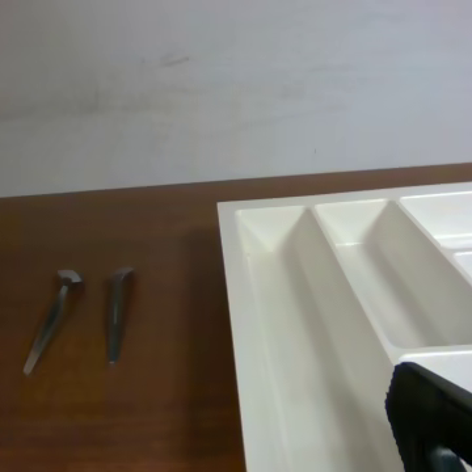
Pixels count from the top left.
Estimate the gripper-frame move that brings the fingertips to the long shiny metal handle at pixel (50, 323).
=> Left 12.2 cm, down 16.0 cm, forward 23.0 cm.
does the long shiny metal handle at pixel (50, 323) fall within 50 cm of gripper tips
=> Yes.
